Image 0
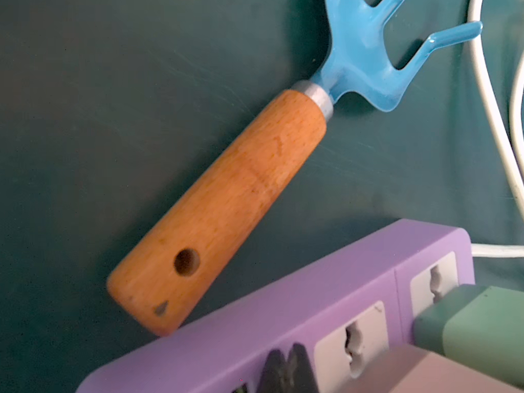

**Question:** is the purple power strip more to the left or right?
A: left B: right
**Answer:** A

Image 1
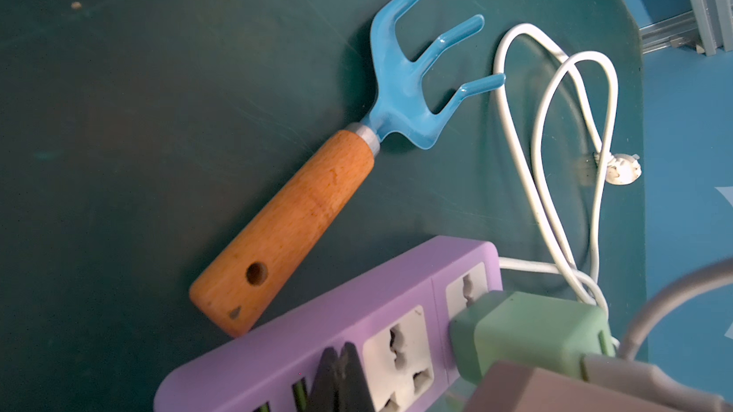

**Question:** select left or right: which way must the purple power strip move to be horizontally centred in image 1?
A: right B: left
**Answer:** A

